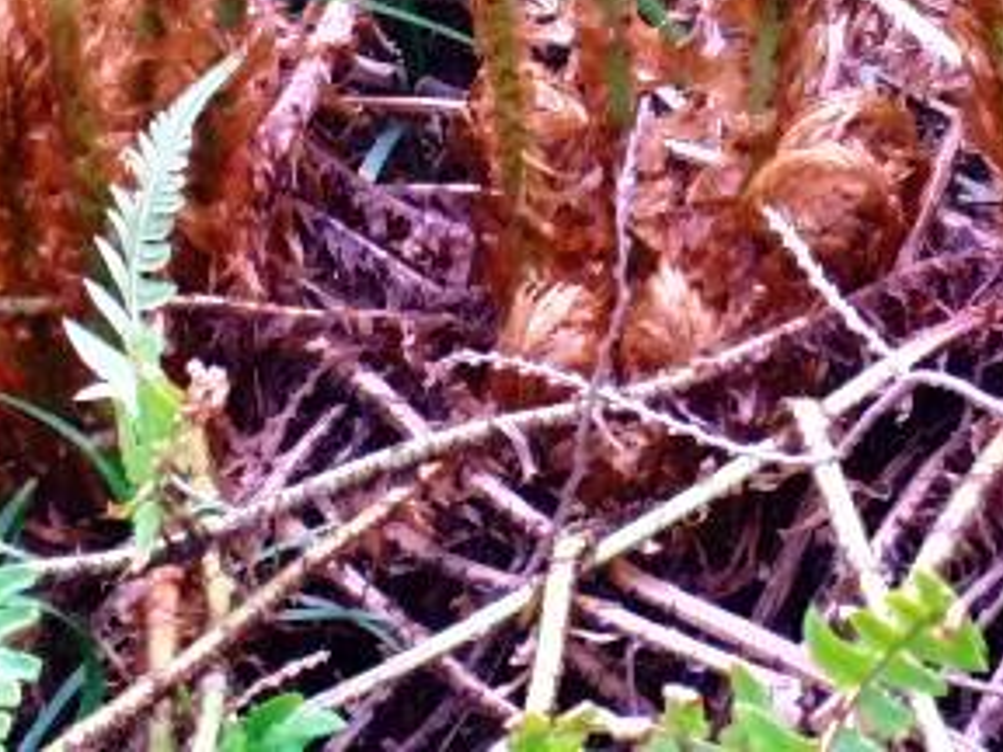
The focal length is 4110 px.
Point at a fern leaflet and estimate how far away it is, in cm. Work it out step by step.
Location: (141, 301)
Opposite edges: (134, 537), (189, 85)
Apparent size = √((189 − 134)² + (537 − 85)²) = 455 px
Actual size ≈ 11.9 cm
Depth = focal length × actual size / apparent size = 4110 × 11.9 / 455 = 107.5 cm
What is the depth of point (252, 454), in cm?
122.7
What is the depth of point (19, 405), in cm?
116.9
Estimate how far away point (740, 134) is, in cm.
121.2
